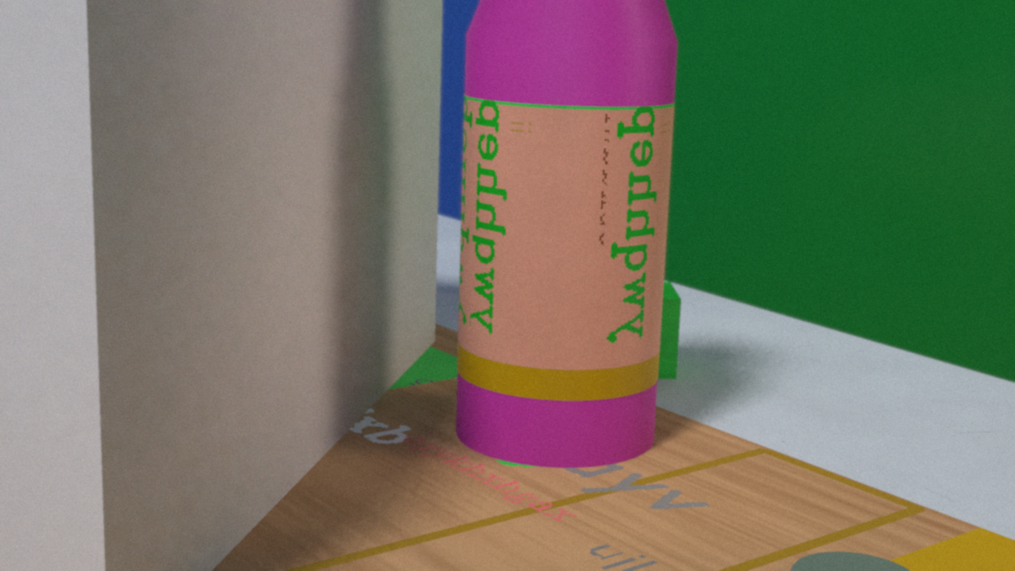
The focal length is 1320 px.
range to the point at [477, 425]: 289 mm
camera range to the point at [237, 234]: 227 mm
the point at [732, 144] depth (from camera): 764 mm
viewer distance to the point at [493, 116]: 273 mm
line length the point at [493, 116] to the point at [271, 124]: 53 mm
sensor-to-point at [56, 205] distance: 177 mm
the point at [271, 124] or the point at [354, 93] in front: the point at [271, 124]
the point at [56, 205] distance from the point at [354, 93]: 118 mm
